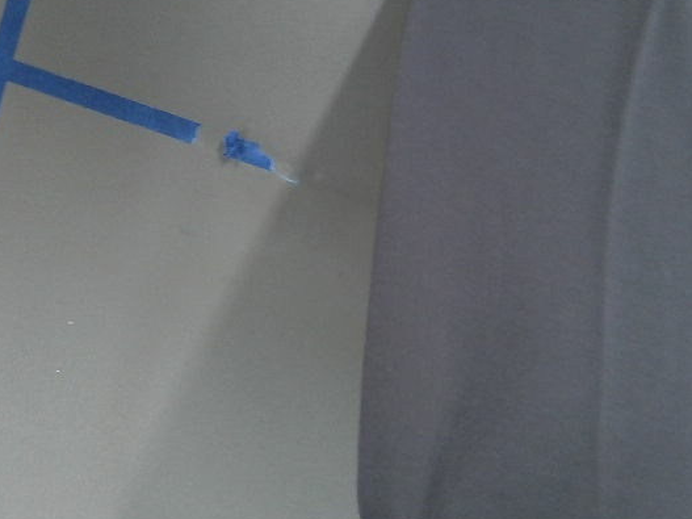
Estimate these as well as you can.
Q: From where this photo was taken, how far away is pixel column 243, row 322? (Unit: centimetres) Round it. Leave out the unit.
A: 29
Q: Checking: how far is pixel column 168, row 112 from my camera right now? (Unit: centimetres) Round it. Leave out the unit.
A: 28
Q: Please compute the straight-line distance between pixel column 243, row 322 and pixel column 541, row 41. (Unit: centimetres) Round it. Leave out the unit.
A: 19
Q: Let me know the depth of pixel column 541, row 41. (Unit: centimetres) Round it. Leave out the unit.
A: 28
